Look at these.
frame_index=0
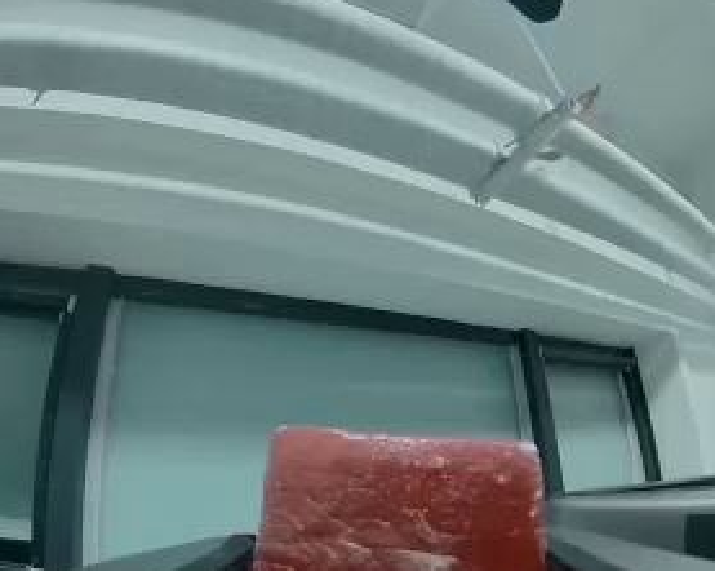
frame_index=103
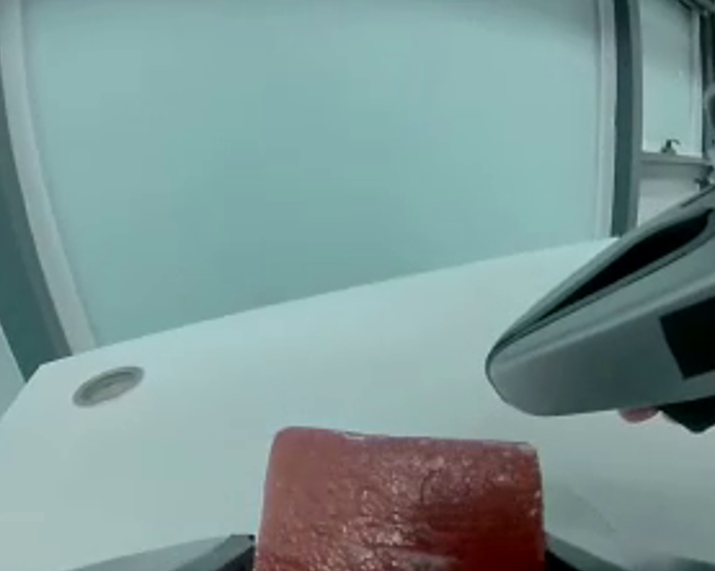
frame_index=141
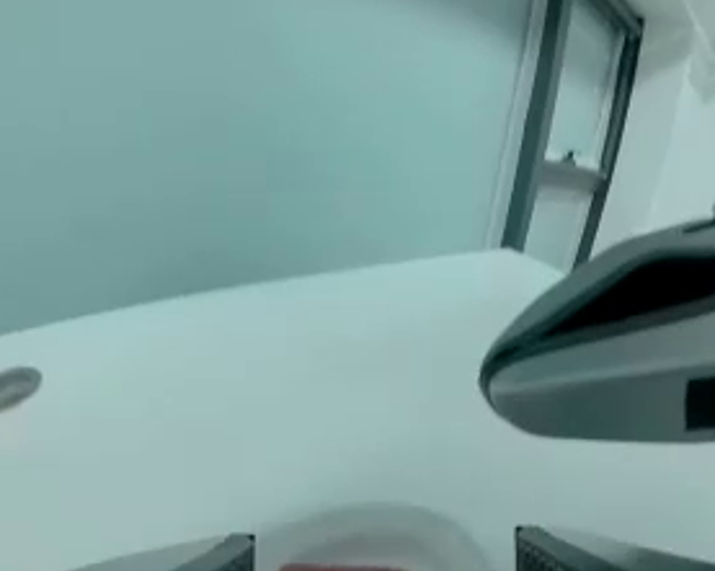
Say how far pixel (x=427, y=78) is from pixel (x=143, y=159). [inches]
Estimated: 28.0 inches.
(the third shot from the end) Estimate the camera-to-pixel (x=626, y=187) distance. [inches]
I'd say 42.3 inches.
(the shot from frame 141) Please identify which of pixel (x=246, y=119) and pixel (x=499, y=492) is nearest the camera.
Pixel (x=499, y=492).
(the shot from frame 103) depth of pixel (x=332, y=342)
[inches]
I'd say 13.8 inches.
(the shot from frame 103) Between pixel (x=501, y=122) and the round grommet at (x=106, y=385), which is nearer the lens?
The round grommet at (x=106, y=385) is closest.
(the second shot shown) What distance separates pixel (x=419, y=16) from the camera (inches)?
It's 31.3 inches away.
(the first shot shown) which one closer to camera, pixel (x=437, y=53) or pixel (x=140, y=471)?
Pixel (x=437, y=53) is nearer the lens.
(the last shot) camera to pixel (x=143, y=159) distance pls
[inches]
About 25.9 inches from the camera.
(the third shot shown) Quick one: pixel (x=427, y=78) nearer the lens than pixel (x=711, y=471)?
no
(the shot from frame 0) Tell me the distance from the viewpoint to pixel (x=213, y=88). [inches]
The camera is 32.2 inches from pixel (x=213, y=88).
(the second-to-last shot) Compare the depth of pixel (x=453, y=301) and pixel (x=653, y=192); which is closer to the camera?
Pixel (x=453, y=301).
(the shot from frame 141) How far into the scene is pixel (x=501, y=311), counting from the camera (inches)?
Maybe 19.2 inches.
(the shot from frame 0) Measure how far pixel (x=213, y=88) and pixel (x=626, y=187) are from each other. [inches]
~46.5 inches
